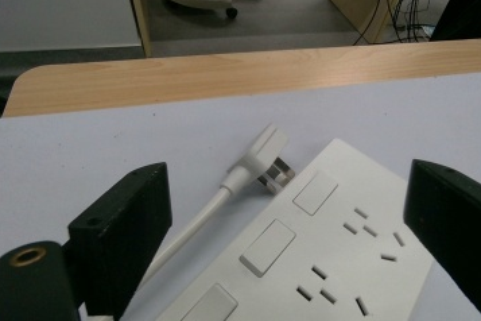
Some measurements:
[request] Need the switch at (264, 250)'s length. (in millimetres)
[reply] My estimate is 28 mm.
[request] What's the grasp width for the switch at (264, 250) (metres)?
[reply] About 0.014 m, judging by the image.
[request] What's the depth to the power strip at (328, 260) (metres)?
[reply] 0.145 m.
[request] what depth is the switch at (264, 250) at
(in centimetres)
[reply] Approximately 14.3 cm.
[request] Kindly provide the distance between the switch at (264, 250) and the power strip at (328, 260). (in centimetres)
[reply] Around 3.2 cm.
